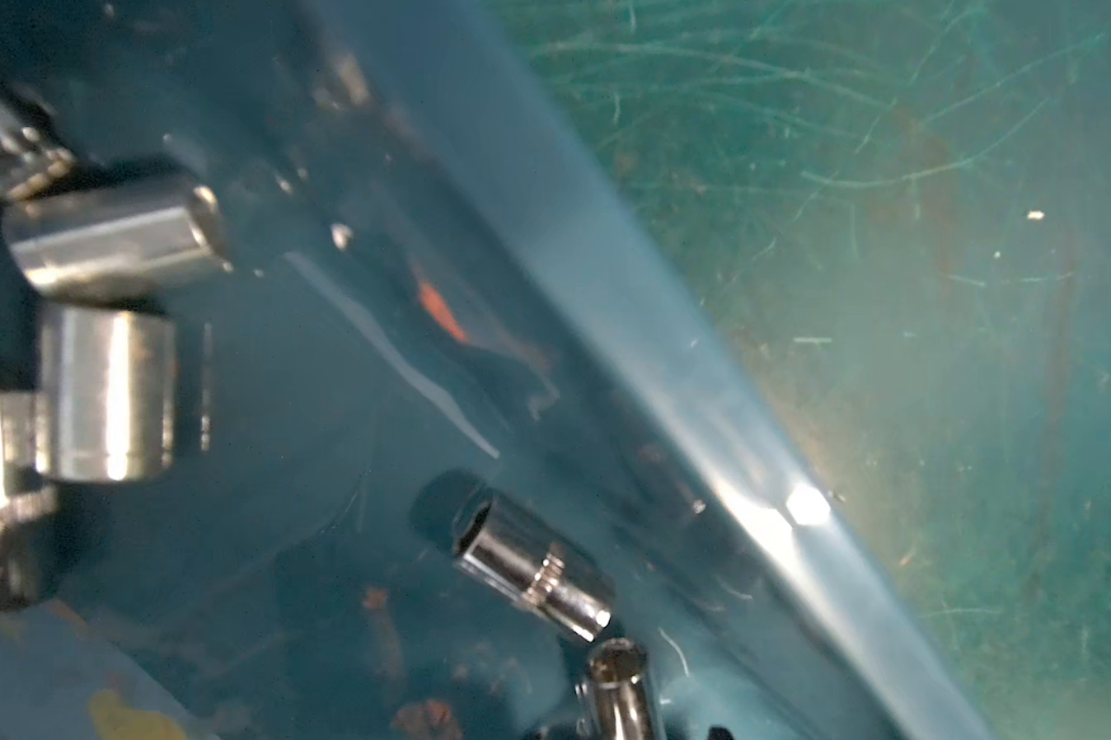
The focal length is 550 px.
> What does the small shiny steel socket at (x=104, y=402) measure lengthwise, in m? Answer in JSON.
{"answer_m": 0.02}
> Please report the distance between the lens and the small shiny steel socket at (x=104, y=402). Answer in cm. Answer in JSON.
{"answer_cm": 7}
